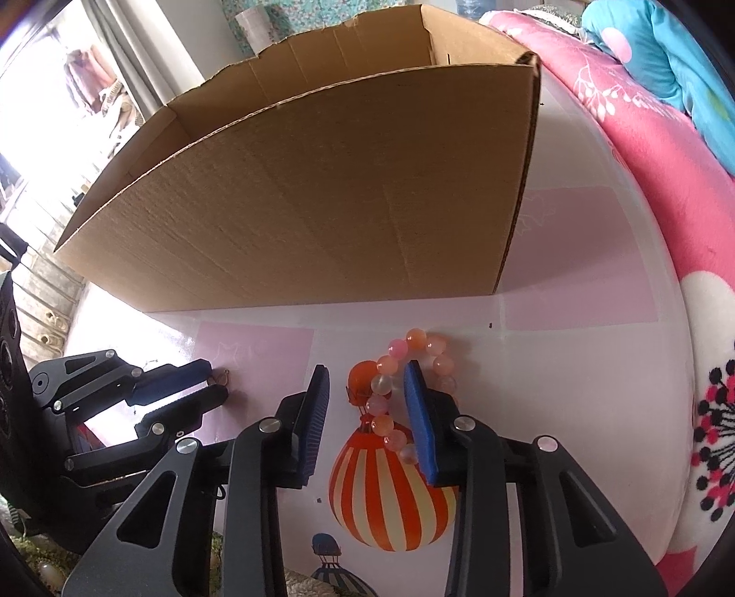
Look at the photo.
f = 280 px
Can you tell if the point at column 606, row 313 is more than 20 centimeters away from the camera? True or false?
false
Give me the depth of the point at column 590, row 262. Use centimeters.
11.8 centimeters
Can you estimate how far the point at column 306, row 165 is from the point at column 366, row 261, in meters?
0.050 meters
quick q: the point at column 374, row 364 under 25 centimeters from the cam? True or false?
true
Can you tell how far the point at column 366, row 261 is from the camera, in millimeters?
114 millimeters
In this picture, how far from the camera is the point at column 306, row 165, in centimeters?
7.3 centimeters
